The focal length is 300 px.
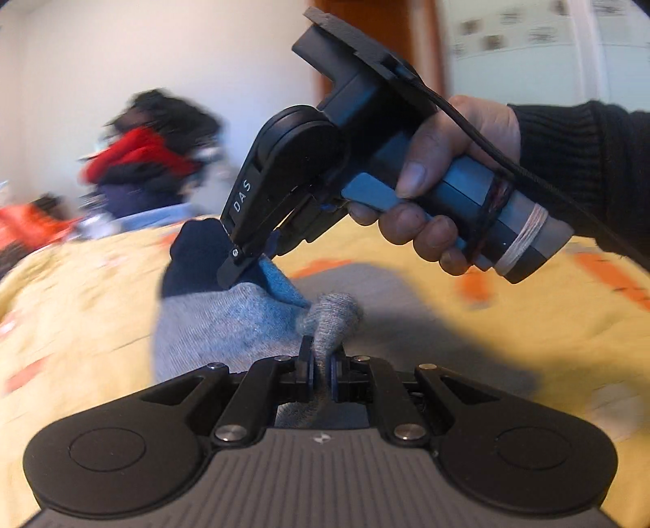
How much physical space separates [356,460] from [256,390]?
36 mm

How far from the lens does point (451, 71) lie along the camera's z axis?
1095 mm

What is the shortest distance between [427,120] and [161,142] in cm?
181.3

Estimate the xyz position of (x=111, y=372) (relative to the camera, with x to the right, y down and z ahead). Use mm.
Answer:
(-224, 110, 256)

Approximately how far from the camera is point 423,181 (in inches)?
5.31

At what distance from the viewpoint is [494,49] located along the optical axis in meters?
0.811

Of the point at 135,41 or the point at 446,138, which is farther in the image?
the point at 135,41

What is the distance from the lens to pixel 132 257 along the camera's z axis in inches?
20.20

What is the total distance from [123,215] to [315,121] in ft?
5.166

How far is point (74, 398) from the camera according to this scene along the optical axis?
8.38 inches

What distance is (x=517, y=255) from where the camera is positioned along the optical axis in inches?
5.27

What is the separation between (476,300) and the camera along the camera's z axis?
1.069 feet

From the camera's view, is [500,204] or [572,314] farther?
[572,314]

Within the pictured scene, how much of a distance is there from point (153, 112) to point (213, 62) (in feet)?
2.312

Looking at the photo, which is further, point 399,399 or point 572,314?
point 572,314

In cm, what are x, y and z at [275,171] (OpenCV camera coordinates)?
(-2.1, -4.5, 13.4)

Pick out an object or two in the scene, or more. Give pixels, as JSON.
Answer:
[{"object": "sweater", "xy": [228, 325]}]

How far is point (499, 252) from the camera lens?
5.52 inches
